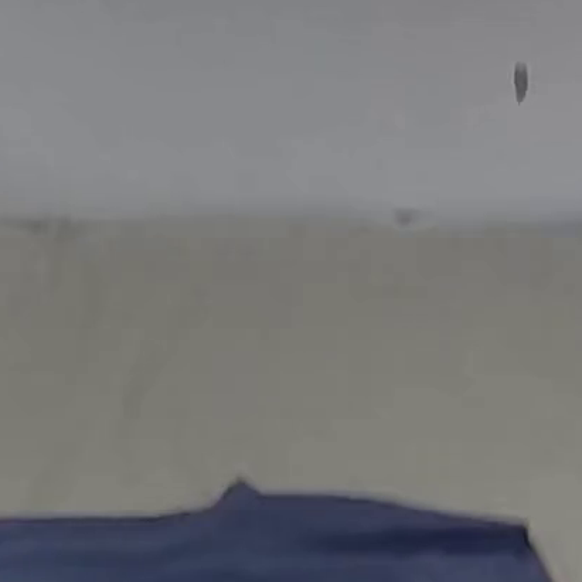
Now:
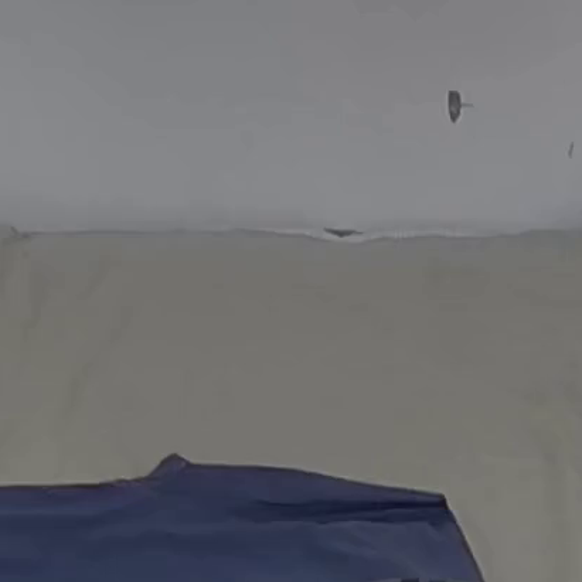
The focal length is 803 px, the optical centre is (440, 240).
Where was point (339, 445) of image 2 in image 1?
[413, 463]
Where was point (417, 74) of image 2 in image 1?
[481, 52]
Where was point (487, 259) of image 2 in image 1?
[558, 247]
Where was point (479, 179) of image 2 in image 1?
[547, 160]
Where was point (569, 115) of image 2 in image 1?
out of view
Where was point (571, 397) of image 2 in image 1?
out of view
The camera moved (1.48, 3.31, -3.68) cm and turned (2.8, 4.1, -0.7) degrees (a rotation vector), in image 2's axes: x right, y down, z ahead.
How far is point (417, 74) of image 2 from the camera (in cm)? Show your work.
Same point in image 1: (481, 52)
Lens distortion: small
Corrected for the turn = (481, 52) rotated by (-2.8, -4.1, 0.7) degrees = (425, 93)
Disparity in y = 93 − 74 = 19 px
Pixels from centre = 93 − 240 = -147 px
Depth = (focal length × move down − pixels from centre × move ahead) / disparity = (803 × 3.31 − (-147) × (-3.68)) / 19 = (2657.93 − 540.96) / 19 = 2116.97 / 19 = 111.4 cm
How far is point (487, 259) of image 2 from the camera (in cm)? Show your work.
Same point in image 1: (558, 247)
Lens distortion: small
Corrected for the turn = (558, 247) rotated by (-2.8, -4.1, 0.7) degrees = (500, 287)
Disparity in y = 287 − 259 = 28 px
Pixels from centre = 287 − 240 = 47 px
Depth = (focal length × move down − pixels from centre × move ahead) / disparity = (803 × 3.31 − 47 × (-3.68)) / 28 = (2657.93 − (-172.96)) / 28 = 2830.89 / 28 = 101.1 cm
